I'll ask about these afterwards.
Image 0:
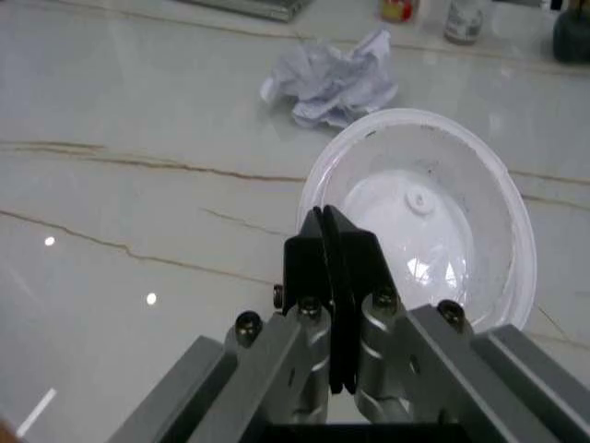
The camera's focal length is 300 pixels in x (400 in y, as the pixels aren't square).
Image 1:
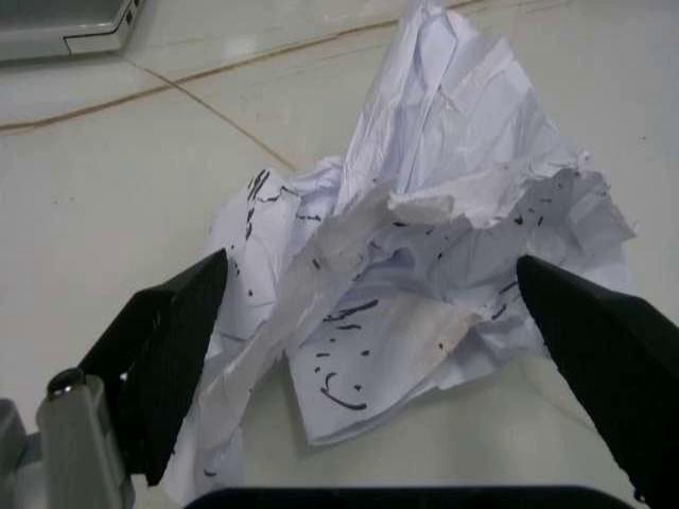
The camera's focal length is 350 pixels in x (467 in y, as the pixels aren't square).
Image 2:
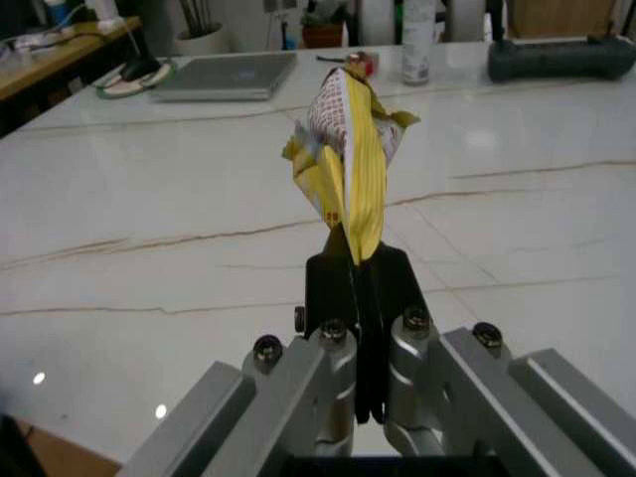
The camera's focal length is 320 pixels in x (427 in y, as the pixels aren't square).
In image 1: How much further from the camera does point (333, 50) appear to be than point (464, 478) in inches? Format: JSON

{"value_in": 5.0}

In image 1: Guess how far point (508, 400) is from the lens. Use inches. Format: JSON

{"value_in": 4.9}

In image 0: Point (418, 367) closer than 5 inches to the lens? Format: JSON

{"value": true}

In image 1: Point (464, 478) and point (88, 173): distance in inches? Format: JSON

{"value_in": 8.4}

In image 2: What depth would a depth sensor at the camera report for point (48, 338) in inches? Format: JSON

{"value_in": 13.7}

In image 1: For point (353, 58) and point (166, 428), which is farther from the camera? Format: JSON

{"value": "point (353, 58)"}

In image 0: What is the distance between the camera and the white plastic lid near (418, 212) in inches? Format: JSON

{"value_in": 6.1}

